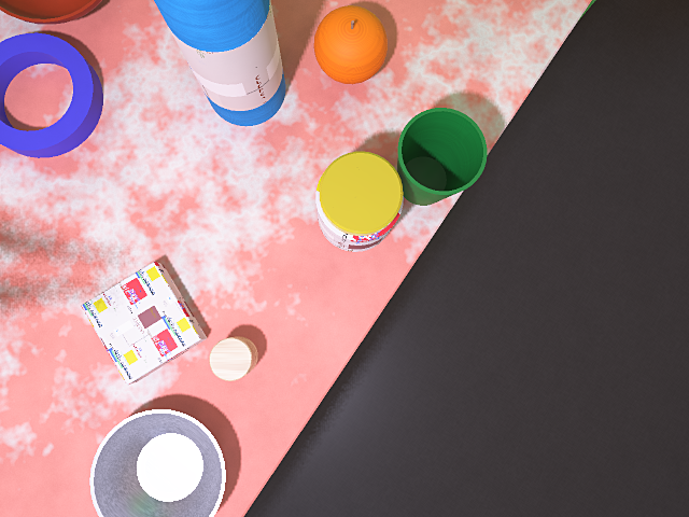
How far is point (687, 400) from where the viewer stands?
128.2cm

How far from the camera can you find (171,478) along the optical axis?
0.50 m

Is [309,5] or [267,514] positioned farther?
[267,514]

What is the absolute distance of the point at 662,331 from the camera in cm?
129.8

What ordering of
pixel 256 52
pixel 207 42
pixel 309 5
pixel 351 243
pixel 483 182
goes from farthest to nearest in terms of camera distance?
pixel 483 182, pixel 309 5, pixel 351 243, pixel 256 52, pixel 207 42

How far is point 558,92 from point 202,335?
1168 mm

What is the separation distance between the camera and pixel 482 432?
1261 millimetres

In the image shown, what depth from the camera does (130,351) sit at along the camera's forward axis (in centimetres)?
48.6

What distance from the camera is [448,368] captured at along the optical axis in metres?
1.27

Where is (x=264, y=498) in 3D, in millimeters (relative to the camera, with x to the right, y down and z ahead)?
(-177, 528, 1232)

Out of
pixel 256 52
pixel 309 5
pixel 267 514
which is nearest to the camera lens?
pixel 256 52

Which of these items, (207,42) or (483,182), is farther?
(483,182)

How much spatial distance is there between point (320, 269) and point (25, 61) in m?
0.34

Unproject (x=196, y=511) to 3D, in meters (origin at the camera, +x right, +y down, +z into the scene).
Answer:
(-0.128, 0.218, 0.482)

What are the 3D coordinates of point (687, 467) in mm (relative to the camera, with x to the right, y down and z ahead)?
(776, 474, 1266)

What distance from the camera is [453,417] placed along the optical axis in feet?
4.14

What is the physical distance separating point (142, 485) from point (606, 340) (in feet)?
3.67

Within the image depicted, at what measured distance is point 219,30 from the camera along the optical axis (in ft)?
1.19

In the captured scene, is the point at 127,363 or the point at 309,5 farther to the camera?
the point at 309,5

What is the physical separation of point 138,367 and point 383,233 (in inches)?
9.54

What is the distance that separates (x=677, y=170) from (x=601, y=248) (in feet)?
0.89

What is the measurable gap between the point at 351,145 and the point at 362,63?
7.9cm

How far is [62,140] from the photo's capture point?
0.51m
